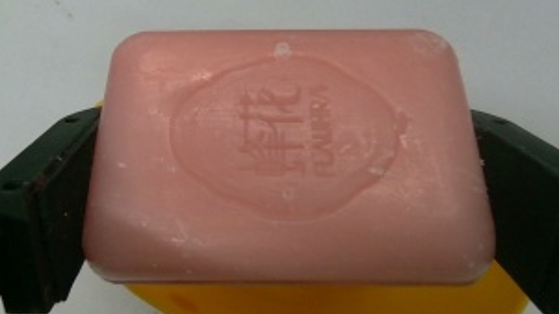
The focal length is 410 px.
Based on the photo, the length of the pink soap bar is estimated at 7.3 cm.
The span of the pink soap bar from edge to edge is 4.9 cm.
